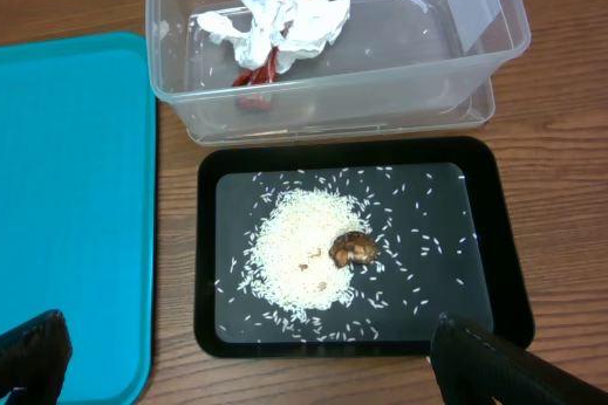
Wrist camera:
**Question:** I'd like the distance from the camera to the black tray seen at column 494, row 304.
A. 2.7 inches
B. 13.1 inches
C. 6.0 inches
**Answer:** B.

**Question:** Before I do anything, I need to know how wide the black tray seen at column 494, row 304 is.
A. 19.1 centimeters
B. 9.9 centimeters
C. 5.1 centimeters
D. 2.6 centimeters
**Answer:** A.

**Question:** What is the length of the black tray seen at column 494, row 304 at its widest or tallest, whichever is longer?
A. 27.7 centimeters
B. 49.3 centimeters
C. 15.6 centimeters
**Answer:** A.

